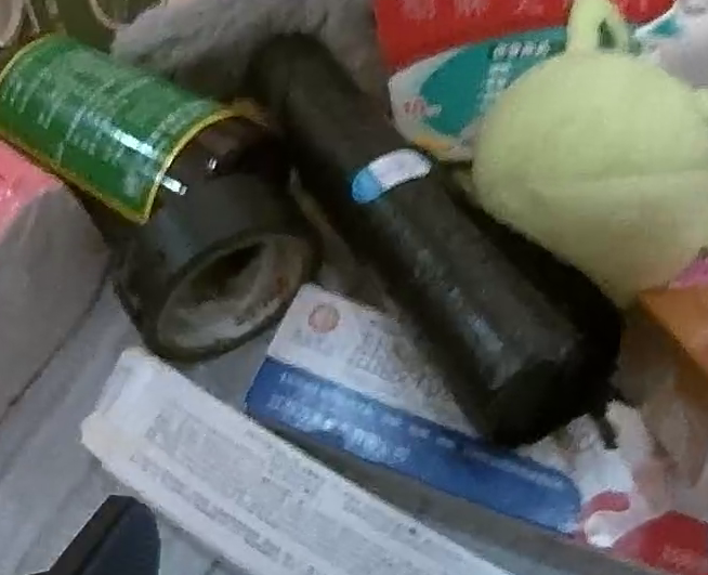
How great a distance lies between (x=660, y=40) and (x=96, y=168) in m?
0.160

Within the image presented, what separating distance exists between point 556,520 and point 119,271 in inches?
4.94

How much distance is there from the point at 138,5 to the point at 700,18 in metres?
0.197

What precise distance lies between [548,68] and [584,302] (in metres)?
0.062

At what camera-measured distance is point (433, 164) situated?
0.165 meters

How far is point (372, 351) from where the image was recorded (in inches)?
6.67

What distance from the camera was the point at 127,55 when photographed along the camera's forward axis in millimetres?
206

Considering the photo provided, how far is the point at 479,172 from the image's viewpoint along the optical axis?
161 millimetres

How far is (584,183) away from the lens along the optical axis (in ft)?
0.461

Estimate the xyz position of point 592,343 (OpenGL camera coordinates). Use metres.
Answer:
(0.050, -0.012, -0.134)

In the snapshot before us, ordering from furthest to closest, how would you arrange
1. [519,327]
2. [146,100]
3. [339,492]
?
[146,100] > [339,492] > [519,327]

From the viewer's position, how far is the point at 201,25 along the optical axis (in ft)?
0.665

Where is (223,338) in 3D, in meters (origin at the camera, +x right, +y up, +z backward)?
(-0.037, -0.014, -0.186)

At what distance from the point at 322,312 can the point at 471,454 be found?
0.053 metres

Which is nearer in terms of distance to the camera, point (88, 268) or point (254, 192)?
point (254, 192)

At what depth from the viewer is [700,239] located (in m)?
0.145

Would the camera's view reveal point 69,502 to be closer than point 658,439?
No

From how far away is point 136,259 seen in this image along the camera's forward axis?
15.9 centimetres

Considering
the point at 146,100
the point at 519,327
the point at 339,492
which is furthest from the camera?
the point at 146,100

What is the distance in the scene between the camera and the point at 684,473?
0.459 ft

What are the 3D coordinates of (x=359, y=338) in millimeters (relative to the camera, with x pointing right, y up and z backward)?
(1, -13, -171)

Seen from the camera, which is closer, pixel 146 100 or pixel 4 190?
pixel 4 190
